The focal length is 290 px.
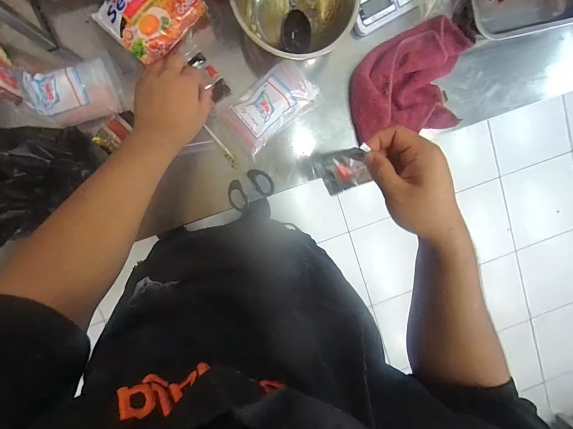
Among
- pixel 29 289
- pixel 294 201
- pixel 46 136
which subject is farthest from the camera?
pixel 294 201

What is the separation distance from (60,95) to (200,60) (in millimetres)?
201

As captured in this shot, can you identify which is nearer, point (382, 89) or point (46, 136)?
point (46, 136)

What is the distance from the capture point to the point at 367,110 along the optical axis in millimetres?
454

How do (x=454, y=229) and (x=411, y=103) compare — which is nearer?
(x=454, y=229)

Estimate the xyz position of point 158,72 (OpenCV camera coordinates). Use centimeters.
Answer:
(-15.9, -17.7, 35.8)

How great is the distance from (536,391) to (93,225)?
2365 mm

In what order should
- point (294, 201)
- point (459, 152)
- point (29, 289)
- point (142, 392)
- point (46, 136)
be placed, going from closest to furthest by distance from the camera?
1. point (142, 392)
2. point (29, 289)
3. point (46, 136)
4. point (294, 201)
5. point (459, 152)

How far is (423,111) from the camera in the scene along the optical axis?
46.7 centimetres

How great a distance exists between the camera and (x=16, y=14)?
370 millimetres

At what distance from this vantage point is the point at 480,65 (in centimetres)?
48.5

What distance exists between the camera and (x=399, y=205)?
0.929 feet

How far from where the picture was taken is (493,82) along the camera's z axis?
492 millimetres

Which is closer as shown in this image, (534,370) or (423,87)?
(423,87)

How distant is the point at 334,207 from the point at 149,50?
109.0cm

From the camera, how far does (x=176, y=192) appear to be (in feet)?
1.87

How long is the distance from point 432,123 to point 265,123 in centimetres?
28.2

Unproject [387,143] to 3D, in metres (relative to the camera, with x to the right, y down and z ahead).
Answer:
(0.102, -0.071, 0.292)

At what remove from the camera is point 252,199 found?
472 mm

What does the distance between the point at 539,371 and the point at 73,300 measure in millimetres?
2270

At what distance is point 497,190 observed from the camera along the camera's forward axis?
1546 millimetres

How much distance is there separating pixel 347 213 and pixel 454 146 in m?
0.74

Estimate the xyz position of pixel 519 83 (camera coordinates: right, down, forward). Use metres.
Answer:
(0.397, -0.224, 0.496)
